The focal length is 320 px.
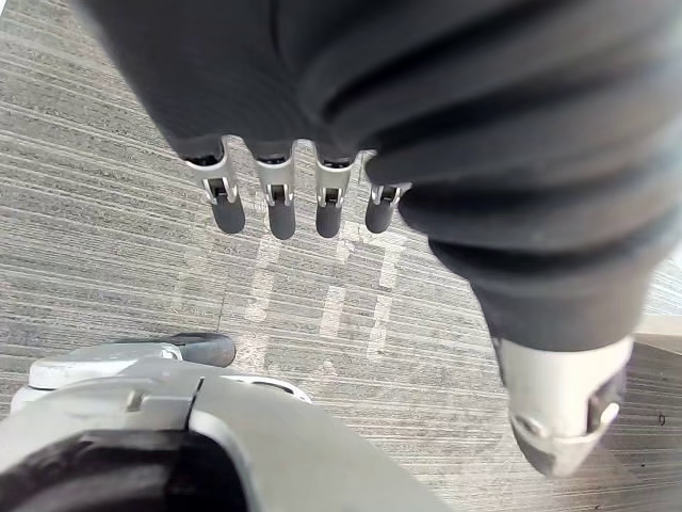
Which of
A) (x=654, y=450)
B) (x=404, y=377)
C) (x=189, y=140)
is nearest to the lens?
(x=189, y=140)

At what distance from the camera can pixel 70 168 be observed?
49.6cm

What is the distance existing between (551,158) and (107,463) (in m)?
0.15

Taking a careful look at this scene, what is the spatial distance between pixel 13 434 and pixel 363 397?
2.072ft

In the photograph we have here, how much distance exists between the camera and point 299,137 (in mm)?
79

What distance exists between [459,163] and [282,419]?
10.4cm

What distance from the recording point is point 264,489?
0.274 feet

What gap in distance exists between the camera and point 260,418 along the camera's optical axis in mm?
115

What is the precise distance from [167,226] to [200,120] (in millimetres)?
537

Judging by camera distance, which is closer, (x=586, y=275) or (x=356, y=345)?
(x=586, y=275)

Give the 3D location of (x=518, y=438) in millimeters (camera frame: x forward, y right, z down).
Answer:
(95, 50, 51)

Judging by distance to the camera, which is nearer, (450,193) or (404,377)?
(450,193)

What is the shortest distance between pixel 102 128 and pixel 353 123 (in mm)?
620

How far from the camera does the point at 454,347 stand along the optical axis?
766 millimetres

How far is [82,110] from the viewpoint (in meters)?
0.50

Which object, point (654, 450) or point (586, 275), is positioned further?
point (654, 450)

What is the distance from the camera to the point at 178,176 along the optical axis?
0.55 meters

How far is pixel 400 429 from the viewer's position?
716 millimetres

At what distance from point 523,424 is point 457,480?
33.44 inches

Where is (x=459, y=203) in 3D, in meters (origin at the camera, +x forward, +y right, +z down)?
(0.063, 0.021, -0.012)

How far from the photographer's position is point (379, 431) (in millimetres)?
699

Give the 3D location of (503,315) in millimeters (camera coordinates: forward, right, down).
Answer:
(71, 34, 11)

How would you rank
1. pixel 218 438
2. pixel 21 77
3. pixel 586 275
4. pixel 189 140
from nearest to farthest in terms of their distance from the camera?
1. pixel 586 275
2. pixel 189 140
3. pixel 218 438
4. pixel 21 77
